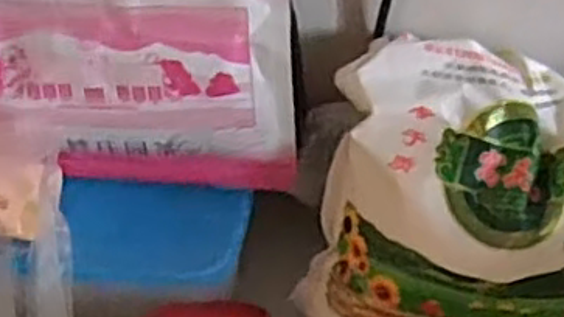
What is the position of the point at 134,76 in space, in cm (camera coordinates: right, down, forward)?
(-9.0, -5.0, 56.7)

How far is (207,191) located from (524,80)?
215 mm

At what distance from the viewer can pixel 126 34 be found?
0.554 m

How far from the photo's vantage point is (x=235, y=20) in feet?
1.773

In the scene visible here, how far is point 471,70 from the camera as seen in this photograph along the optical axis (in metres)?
0.554

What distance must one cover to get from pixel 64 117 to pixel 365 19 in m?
0.200

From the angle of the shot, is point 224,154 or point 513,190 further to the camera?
point 224,154

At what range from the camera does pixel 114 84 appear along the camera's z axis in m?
0.572

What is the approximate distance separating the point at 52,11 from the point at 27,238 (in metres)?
0.134

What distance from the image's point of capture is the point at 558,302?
0.541m

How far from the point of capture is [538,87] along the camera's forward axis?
56.2 cm

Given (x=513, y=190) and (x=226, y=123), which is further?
(x=226, y=123)

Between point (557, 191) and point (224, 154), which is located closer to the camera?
point (557, 191)

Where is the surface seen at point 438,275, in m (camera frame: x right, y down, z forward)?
(0.091, 0.068, 0.537)

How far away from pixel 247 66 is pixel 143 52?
0.063m

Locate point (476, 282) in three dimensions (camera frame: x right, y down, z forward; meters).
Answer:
(0.111, 0.070, 0.526)

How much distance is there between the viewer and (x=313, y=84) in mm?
620

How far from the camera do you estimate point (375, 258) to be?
21.91 inches

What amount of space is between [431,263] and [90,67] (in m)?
0.236

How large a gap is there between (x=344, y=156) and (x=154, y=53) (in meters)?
0.133

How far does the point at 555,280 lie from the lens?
1.764 ft
